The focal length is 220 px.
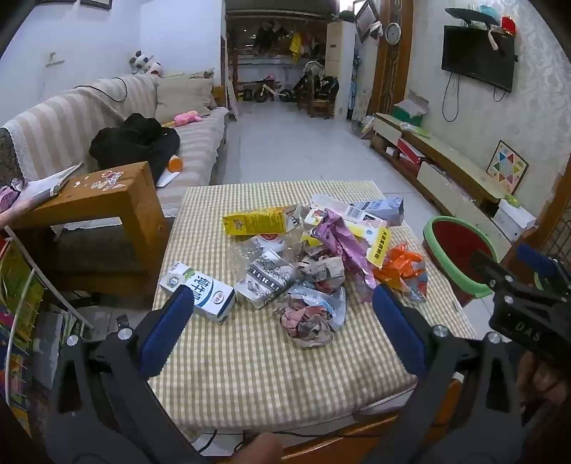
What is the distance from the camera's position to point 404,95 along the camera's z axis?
186.5cm

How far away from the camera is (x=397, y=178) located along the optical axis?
65.48 inches

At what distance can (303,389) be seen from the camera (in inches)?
8.56

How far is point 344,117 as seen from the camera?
3074 mm

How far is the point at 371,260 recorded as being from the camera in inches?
11.43

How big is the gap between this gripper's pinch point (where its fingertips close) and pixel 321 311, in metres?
0.152

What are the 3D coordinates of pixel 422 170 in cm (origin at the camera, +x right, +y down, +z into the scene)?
(105.9, -41.2, 140.5)

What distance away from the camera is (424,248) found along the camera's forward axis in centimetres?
41.9

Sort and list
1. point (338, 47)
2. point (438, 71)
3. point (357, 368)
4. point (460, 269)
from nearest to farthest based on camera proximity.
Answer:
point (357, 368) → point (460, 269) → point (438, 71) → point (338, 47)

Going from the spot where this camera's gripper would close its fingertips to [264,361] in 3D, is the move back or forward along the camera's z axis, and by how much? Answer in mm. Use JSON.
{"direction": "forward", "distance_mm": 116}

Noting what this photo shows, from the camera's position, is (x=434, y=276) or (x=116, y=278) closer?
(x=434, y=276)

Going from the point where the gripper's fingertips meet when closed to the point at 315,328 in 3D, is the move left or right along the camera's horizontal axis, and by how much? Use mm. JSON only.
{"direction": "right", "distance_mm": 38}

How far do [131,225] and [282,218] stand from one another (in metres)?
0.272

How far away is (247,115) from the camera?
9.878 feet

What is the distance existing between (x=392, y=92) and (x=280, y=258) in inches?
101.95

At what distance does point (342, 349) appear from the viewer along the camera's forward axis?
0.263 metres

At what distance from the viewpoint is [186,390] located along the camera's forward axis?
200 millimetres

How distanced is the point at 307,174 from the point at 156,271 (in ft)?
4.405

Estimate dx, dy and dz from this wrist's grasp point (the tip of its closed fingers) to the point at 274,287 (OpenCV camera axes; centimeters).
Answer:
(-1.2, 5.4, 16.8)

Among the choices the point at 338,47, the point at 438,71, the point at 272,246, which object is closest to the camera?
the point at 272,246

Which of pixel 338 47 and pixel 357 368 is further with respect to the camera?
pixel 338 47

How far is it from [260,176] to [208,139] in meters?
0.551

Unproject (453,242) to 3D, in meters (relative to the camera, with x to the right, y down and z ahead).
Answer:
(0.487, 0.052, 0.494)

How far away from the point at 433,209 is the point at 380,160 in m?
0.785

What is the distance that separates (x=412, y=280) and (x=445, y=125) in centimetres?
191.4

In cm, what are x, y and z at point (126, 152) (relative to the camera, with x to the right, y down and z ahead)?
(-59.7, -27.3, 64.3)

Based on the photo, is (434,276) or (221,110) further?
(221,110)
